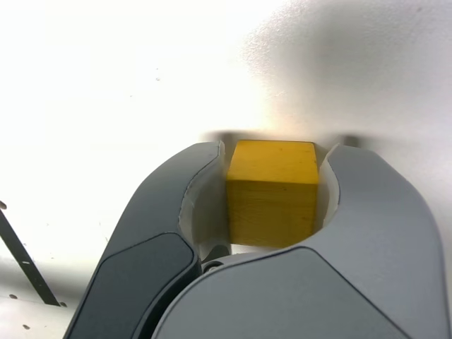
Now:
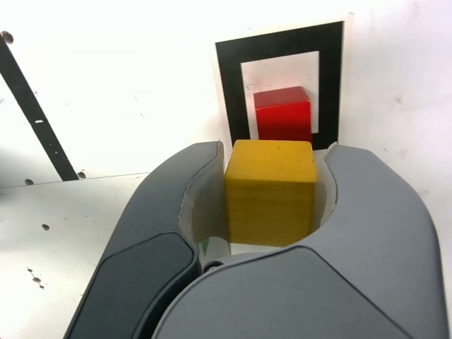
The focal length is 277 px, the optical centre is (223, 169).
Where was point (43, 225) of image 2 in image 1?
[24, 325]
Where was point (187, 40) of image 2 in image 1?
hidden
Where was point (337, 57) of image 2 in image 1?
hidden
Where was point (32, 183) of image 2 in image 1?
[16, 298]
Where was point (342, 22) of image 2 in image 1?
hidden
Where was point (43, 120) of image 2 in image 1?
[29, 262]
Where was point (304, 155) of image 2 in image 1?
moved
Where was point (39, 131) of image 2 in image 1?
[26, 269]
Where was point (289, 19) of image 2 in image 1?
hidden
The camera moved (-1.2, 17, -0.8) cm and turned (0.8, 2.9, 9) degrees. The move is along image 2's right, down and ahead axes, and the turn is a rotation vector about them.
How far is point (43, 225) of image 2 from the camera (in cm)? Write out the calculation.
Same point in image 1: (24, 325)
Lens distortion: small
Without the rotation = (24, 325) rotated by (-0.8, -2.9, -9) degrees = (29, 368)
Shift in y = 368 − 225 = 143 px
Pixels from centre = 368 − 169 = 199 px
Depth = (focal length × move down − pixels from centre × move ahead) / shift = (277 × 17 − 199 × (-0.8)) / 143 = (4709 − (-159.2)) / 143 = 4868.2 / 143 = 34.0 cm
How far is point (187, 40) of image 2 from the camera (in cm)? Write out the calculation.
Same point in image 1: hidden, so can't triangulate
Depth ≈ 21.7 cm
